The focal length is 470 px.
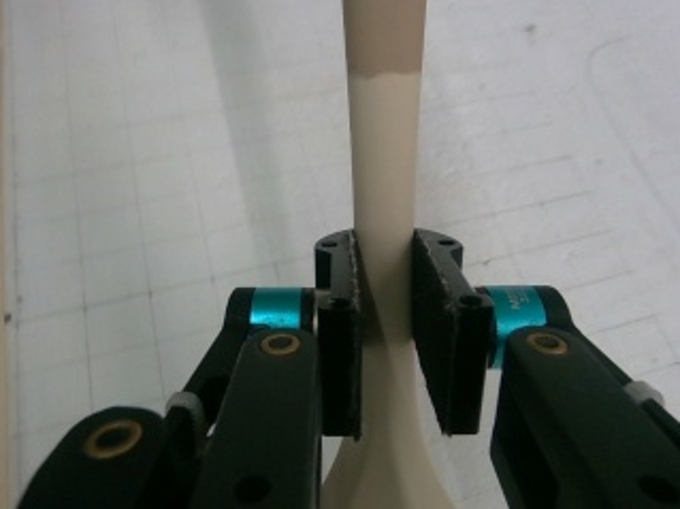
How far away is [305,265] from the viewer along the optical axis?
0.183 metres

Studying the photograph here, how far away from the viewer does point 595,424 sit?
5.3 cm

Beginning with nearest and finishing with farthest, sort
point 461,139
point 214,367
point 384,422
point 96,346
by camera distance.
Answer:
point 214,367 → point 384,422 → point 96,346 → point 461,139

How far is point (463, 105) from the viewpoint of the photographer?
0.728 ft

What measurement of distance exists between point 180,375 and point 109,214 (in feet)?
0.237

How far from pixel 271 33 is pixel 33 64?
0.363 feet

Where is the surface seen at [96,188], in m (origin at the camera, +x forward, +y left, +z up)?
(0.188, 0.099, 0.027)

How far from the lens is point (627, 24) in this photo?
255 millimetres

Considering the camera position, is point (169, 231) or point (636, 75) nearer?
point (169, 231)

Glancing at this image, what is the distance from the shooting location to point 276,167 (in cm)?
19.9

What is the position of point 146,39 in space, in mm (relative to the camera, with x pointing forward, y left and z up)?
(220, 93, 103)

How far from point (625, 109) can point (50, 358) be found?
27.6cm

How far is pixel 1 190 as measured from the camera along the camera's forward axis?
18.4 cm

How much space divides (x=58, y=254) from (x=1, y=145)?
5.9cm

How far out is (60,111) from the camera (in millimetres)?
200

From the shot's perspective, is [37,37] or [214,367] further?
[37,37]

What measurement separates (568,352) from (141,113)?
198 mm

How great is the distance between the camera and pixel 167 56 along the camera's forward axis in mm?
217

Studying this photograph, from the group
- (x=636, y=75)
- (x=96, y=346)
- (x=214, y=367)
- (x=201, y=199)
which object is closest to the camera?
(x=214, y=367)

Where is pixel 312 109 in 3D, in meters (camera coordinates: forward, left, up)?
(0.213, 0.013, 0.067)

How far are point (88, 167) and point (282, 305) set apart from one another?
0.150 metres

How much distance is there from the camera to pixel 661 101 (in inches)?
9.24

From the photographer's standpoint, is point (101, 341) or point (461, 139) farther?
point (461, 139)
